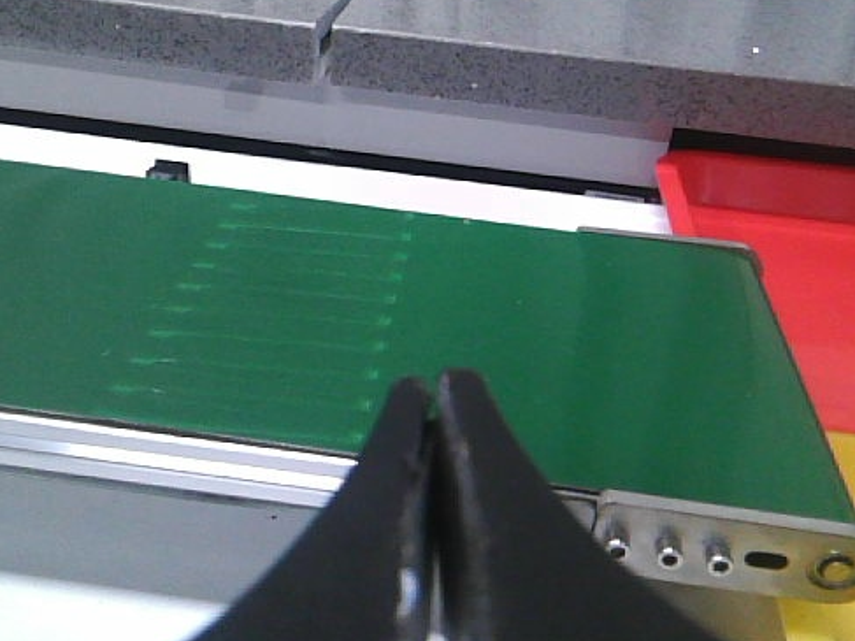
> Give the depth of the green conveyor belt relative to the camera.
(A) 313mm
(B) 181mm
(A) 313mm
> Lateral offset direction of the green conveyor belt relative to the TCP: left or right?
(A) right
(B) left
(B) left
